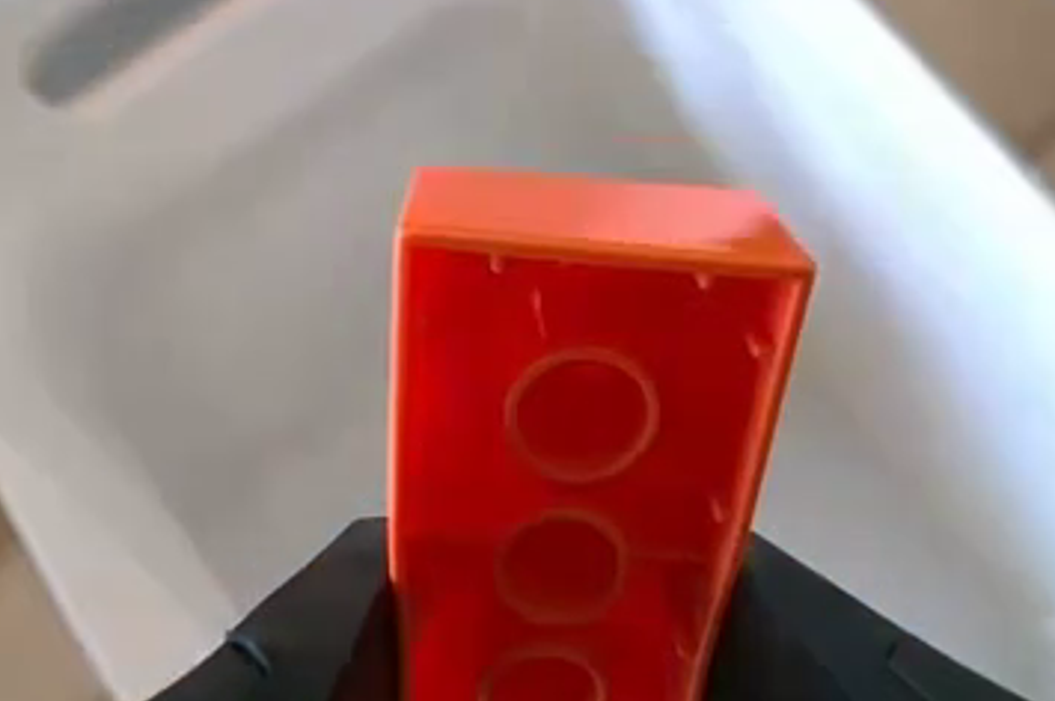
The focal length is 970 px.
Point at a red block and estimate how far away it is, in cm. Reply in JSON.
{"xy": [601, 298], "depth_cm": 7.6}
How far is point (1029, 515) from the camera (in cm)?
17.2
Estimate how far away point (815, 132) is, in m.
0.152
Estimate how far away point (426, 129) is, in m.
0.206
